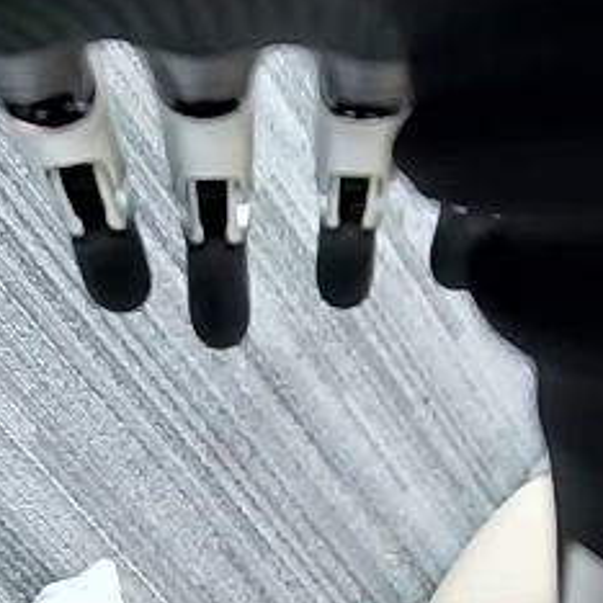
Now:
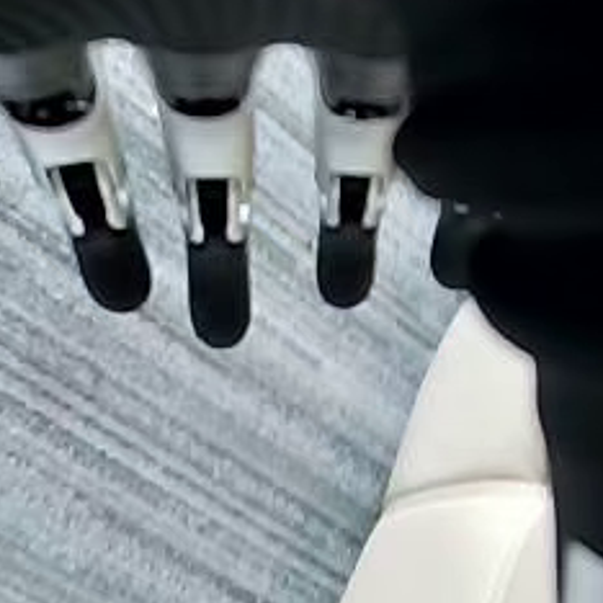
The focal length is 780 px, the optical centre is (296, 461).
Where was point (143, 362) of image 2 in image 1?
[285, 451]
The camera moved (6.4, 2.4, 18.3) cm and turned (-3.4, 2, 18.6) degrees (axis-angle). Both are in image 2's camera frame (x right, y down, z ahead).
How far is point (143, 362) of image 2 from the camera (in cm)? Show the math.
Match in image 1: (285, 451)
Lens distortion: small
Corrected for the turn = (285, 451) rotated by (3.4, -2, -18.6) degrees = (248, 414)
Shift in x = 248 - 143 = 105 px
Pixels from centre = 248 - 296 = -48 px
Depth = (focal length * move right - pixels from centre * move ahead) / shift = (780 * 6.4 - (-48) * 18.3) / 105 = (4992 - (-878.4)) / 105 = 5870.4 / 105 = 55.9 cm
